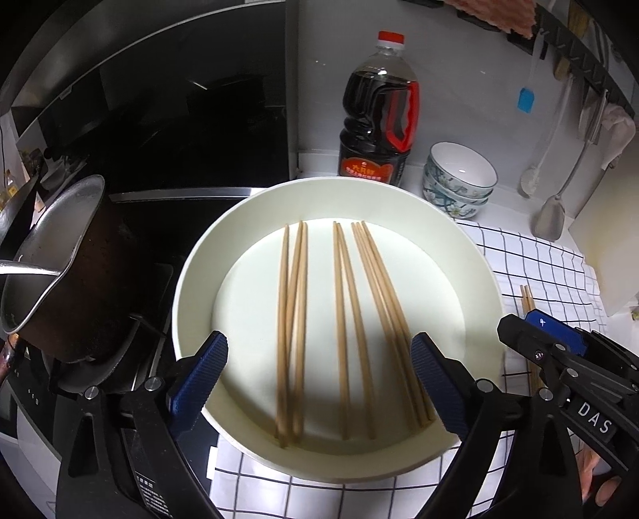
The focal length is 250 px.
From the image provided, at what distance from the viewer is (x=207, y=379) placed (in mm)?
83

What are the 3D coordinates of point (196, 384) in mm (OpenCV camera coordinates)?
(-45, 43, 75)

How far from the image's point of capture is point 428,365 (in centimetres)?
9.0

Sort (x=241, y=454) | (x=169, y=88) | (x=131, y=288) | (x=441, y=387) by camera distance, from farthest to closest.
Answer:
1. (x=169, y=88)
2. (x=131, y=288)
3. (x=241, y=454)
4. (x=441, y=387)

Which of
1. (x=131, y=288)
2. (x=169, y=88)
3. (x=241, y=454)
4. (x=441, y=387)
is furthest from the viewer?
(x=169, y=88)

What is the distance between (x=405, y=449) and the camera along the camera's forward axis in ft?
0.455

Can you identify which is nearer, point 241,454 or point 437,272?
point 241,454

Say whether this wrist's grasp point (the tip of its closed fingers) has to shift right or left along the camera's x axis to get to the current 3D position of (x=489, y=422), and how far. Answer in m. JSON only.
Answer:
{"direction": "right", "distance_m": 0.050}

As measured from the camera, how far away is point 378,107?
0.782 feet

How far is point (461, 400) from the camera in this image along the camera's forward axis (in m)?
0.063

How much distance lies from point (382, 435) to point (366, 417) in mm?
22

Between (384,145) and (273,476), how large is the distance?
0.377m

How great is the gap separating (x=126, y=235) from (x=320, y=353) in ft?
0.739

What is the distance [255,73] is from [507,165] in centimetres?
46.2

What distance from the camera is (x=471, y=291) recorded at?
22.2 cm

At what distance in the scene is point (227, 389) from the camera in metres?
0.181

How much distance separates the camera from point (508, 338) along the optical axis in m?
0.114

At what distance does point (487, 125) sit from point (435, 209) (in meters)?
0.248

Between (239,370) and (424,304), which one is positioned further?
(424,304)

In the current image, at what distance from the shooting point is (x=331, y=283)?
250 mm

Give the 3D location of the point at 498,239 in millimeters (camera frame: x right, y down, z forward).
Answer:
(286, -45, 316)

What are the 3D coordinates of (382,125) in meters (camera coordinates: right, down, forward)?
(0.078, -0.175, 0.260)

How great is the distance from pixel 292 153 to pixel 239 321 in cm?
26.1

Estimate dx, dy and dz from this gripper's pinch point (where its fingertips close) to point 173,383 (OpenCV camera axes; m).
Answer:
(-0.051, 0.006, -0.063)

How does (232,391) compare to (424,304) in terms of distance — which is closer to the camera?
(232,391)

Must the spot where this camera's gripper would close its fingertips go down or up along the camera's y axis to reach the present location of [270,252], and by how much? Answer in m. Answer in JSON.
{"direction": "up", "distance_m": 0.052}

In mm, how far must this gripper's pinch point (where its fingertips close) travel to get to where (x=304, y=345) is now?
87
